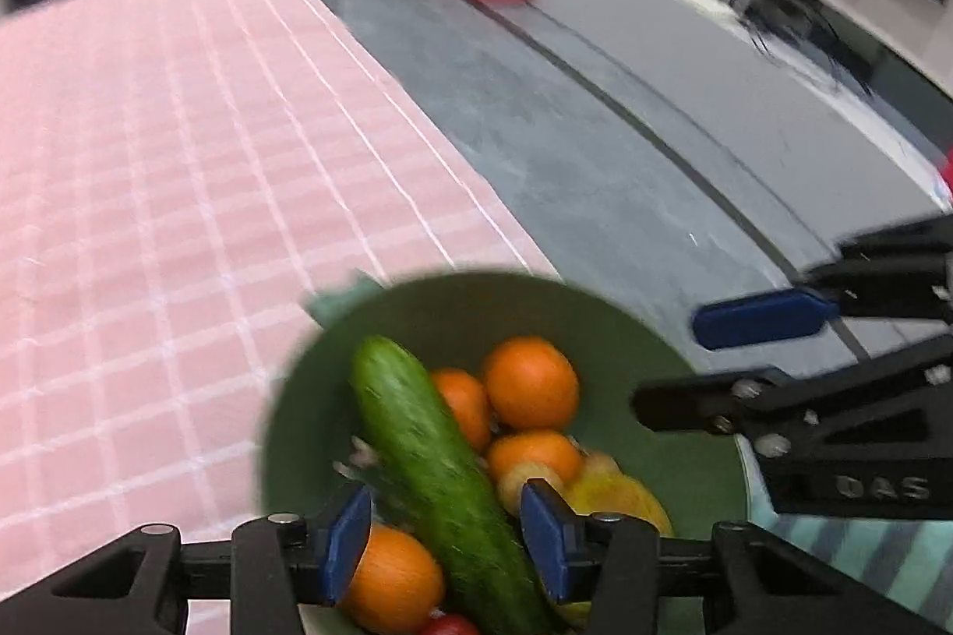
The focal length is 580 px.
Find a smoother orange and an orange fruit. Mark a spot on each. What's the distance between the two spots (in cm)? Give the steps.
Smoother orange: at (461, 388), depth ≈ 26.8 cm
Orange fruit: at (530, 381), depth ≈ 26.1 cm
Difference across the image ≈ 3.1 cm
Depth difference = 26.8 - 26.1 = 0.7 cm
Distance = √(difference across the image² + depth difference²) = √(3.1² + 0.7²) = 3.2 cm
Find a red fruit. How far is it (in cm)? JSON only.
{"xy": [448, 634], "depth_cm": 21.0}
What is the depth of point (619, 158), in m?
1.23
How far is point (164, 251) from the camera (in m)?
0.35
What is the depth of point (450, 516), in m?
0.22
